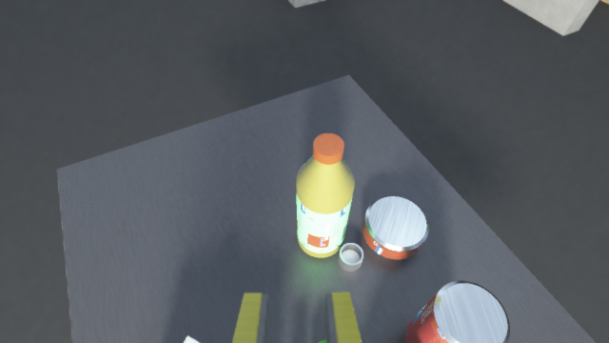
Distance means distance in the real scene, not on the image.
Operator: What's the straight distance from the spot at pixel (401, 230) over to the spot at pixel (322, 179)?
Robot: ~16.7cm
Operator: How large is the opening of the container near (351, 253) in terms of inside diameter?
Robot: ~2.6cm
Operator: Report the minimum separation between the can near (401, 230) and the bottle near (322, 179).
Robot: ~2.7cm
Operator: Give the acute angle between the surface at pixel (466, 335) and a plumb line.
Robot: ~90°
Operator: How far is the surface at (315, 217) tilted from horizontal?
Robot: ~90°
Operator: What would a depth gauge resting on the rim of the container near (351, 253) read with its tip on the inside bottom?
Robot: ~1.6cm
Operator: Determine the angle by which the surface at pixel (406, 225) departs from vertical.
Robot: ~90°
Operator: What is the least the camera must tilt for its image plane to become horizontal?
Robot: ~37°
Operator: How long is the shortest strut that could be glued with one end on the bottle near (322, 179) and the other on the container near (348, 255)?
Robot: ~0.5cm
